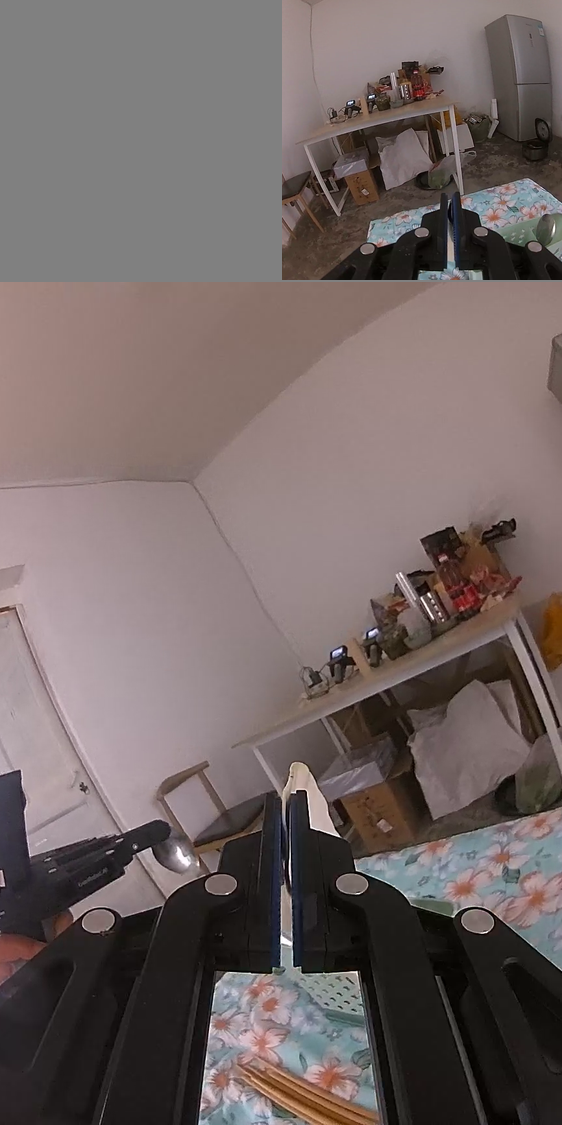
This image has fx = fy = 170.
Where along the depth axis is the point at (527, 118), counting from the camera?
About 5.8 feet

What's the camera depth reading for the grey fridge near (522, 75)?
About 5.3 feet

At what distance from the camera does the pale green organiser tray near (514, 234) appear?
About 0.7 feet

How far is the cluttered white table near (383, 114) from me, looking through this camera?
About 3.7 feet

Give the depth of the metal spoon near (545, 229) relative to the camera.
About 0.6 feet

Estimate how far from the lens the point at (329, 217) is.
About 4.2 feet

How far away from the viewer does the point at (487, 180) sit?
About 4.4 feet

How far apart are the point at (329, 217) and the grey fridge near (522, 75) in real space, point to point?
About 8.0 feet

